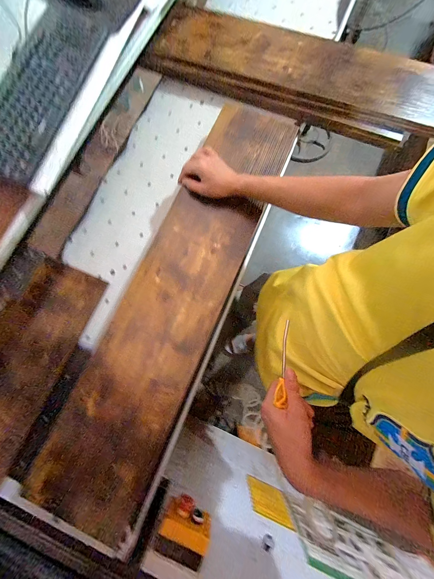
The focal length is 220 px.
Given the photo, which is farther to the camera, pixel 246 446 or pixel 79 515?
pixel 246 446

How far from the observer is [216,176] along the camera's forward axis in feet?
1.631

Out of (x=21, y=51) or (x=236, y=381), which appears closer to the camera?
(x=21, y=51)

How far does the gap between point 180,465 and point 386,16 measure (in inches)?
94.25

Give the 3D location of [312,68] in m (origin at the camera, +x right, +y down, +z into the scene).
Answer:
(0.269, -0.626, 0.616)

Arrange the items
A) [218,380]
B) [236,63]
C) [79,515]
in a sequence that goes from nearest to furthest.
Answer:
[79,515] < [236,63] < [218,380]

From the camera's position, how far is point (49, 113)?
46.7 cm

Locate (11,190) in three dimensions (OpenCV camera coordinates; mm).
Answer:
(-454, -218, 482)

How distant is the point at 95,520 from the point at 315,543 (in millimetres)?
677

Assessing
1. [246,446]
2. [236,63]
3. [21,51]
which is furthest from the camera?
[246,446]

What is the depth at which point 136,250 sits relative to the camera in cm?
59.1

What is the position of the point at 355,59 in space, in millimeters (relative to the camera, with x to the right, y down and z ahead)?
(402, -668, 632)

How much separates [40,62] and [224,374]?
1.424m

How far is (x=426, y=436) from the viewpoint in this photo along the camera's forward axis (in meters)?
0.198

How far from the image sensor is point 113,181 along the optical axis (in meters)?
0.629

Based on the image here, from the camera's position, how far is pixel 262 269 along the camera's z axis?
4.998 ft

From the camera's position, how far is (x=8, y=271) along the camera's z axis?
1.734ft

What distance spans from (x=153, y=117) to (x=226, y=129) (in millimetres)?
272

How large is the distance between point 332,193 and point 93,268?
57.9 centimetres

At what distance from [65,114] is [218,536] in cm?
107.1

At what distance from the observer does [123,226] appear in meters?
0.605

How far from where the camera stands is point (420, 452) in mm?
203

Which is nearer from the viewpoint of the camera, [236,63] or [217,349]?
[236,63]
